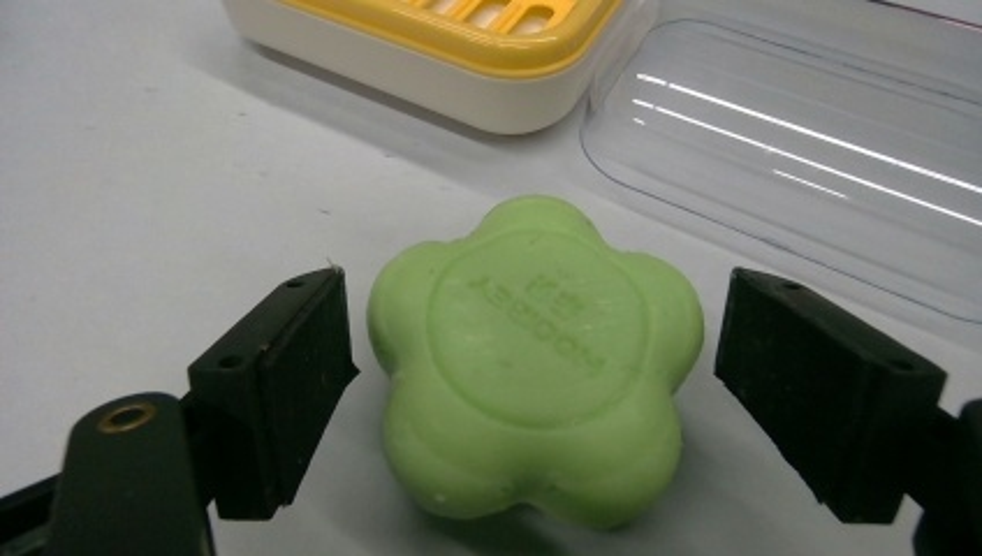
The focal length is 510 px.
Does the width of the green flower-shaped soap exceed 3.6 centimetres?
yes

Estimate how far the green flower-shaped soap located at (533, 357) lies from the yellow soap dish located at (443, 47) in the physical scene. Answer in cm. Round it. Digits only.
9

